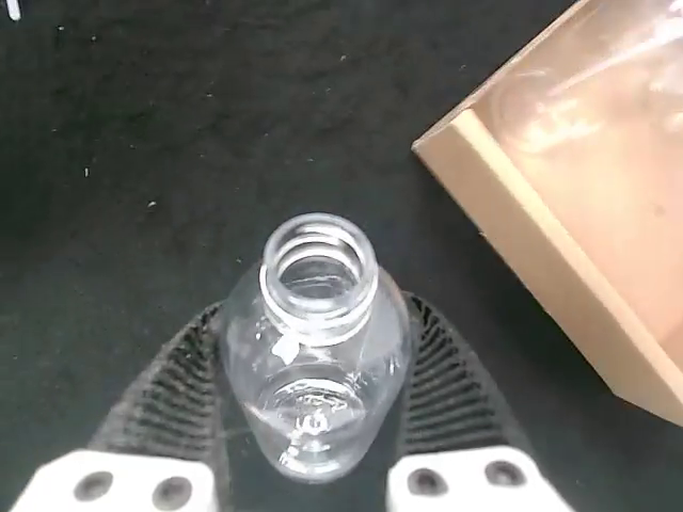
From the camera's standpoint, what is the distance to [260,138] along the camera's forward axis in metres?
0.208

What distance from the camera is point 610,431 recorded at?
9.15 inches

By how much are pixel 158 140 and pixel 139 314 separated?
7.3 cm

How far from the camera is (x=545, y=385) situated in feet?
0.747

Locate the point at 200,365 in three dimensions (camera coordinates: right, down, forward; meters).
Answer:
(-0.031, 0.026, 0.110)

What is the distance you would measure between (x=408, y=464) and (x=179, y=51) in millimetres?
186

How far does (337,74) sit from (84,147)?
109 millimetres

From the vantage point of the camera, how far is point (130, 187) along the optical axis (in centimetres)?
20.1

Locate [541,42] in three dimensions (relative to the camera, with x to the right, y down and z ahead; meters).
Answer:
(0.092, -0.092, 0.216)

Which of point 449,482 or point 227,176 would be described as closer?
point 449,482

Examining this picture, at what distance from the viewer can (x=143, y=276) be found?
0.665 feet

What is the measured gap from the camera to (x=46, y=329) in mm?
199

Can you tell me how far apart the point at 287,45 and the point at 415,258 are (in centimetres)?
10.8

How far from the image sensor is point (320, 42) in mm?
210

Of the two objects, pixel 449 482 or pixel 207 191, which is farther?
pixel 207 191

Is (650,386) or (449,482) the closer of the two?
(449,482)

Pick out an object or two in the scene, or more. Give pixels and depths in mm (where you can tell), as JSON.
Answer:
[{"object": "box", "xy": [513, 191], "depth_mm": 161}, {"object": "uncapped bottle", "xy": [320, 268]}, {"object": "clear open-necked plastic bottle", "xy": [318, 353]}]

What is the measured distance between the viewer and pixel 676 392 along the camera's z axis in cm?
17.1
